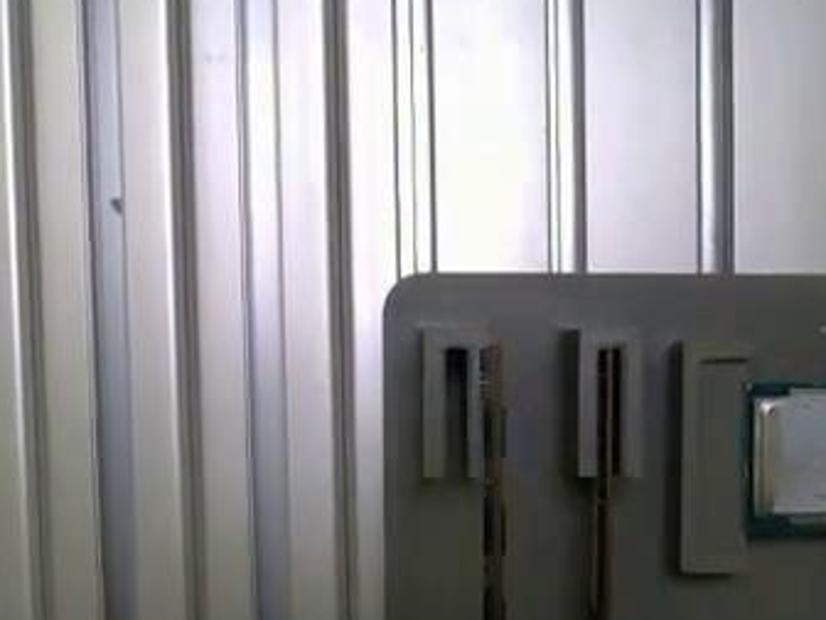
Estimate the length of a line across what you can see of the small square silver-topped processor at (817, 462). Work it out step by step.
True size: about 3.3 cm
Opposite edges: (817, 389), (817, 525)
Size in the image = 525 - 389 = 136 px
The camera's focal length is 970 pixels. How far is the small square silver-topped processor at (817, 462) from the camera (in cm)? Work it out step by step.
Depth = focal length * true size / size in the image = 970 * 3.3 / 136 = 23.5 cm
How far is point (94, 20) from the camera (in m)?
0.25
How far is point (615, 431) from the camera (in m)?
0.23
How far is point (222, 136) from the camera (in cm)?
24.7
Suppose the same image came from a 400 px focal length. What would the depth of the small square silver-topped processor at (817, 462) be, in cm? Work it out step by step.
Depth = focal length * true size / size in the image = 400 * 3.3 / 136 = 9.7 cm
